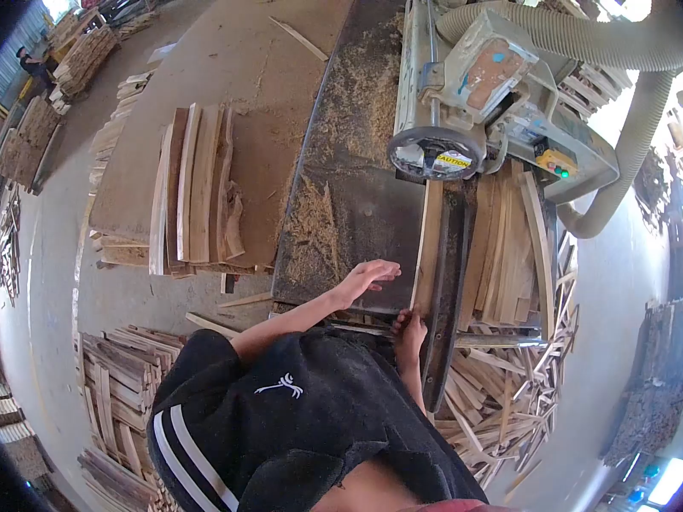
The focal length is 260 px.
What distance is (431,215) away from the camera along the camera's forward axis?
2.145 feet

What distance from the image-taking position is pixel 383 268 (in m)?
0.52

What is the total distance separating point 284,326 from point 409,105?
56.7 centimetres

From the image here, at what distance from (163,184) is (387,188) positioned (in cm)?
62.9

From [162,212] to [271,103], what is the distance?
470 mm

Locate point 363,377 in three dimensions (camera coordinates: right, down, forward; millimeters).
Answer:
(28, 167, 334)

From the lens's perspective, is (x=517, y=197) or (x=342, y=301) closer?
(x=342, y=301)

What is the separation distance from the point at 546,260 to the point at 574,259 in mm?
1724

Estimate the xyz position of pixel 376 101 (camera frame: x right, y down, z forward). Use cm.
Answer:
(10.3, -47.3, 70.0)

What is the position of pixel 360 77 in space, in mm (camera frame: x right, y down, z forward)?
(54, -578, 707)

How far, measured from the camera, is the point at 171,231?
0.56 meters

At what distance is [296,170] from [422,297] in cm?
46.7

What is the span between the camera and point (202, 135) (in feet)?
2.02

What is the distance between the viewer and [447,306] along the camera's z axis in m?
0.62

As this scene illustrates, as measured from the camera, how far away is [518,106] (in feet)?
1.39

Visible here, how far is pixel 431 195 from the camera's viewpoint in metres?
0.66

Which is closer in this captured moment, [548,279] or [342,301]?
[342,301]

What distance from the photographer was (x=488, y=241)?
2.157ft

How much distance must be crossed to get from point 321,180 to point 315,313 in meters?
0.35

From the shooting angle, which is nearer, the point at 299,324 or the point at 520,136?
the point at 299,324

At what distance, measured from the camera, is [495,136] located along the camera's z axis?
1.755ft
